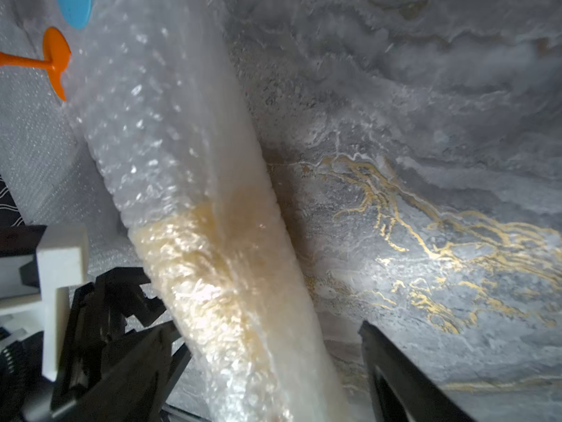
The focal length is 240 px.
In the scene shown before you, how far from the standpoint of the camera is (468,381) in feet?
0.495

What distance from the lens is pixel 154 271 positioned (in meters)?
0.119

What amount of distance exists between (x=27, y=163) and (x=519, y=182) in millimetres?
664

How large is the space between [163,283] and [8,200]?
797mm

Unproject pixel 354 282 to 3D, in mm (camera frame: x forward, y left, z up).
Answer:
(168, -50, -46)

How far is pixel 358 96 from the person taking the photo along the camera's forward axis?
134 mm

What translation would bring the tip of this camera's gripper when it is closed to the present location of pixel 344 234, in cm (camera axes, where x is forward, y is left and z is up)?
(6.6, -4.6, 3.5)

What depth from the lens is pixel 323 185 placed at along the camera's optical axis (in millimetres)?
159

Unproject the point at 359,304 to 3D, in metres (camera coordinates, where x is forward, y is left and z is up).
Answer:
(0.171, -0.055, -0.061)

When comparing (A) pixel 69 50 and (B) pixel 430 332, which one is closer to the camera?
(B) pixel 430 332

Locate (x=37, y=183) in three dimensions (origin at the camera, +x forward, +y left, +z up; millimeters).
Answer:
(419, 459, 49)

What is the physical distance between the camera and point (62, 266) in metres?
0.148

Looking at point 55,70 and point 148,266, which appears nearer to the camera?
point 148,266

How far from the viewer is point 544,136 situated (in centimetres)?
10.7

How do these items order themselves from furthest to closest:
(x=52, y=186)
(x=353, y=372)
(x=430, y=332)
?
(x=52, y=186) > (x=353, y=372) > (x=430, y=332)

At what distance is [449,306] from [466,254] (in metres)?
0.032

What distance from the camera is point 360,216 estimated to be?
0.501 feet

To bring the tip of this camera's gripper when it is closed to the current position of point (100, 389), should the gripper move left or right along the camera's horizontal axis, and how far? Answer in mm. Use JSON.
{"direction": "left", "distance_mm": 45}

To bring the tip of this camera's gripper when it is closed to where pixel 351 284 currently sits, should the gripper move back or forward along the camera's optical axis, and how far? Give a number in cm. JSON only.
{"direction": "forward", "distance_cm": 7.4}

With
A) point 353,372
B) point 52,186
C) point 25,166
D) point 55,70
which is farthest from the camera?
point 25,166

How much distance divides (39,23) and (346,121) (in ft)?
1.287

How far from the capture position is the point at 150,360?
0.256 feet

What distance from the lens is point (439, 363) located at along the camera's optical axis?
156 millimetres

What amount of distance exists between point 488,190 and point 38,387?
298 mm

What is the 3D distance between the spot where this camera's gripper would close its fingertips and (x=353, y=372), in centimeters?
13.2

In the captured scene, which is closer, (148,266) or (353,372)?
(148,266)

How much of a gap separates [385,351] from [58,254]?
0.626 ft
